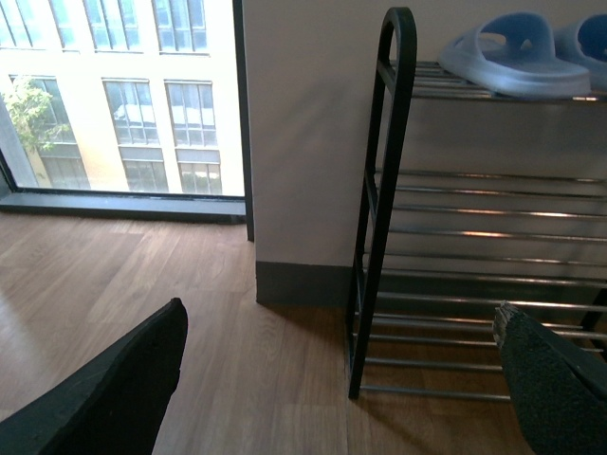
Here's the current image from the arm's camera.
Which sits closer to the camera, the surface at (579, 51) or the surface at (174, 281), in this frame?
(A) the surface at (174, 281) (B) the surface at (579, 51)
B
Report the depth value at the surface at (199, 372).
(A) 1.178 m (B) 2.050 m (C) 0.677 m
C
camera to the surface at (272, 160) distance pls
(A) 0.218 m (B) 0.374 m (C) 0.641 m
C
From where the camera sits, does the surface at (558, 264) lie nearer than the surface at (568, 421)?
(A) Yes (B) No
B
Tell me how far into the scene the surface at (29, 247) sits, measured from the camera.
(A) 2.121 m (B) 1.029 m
B
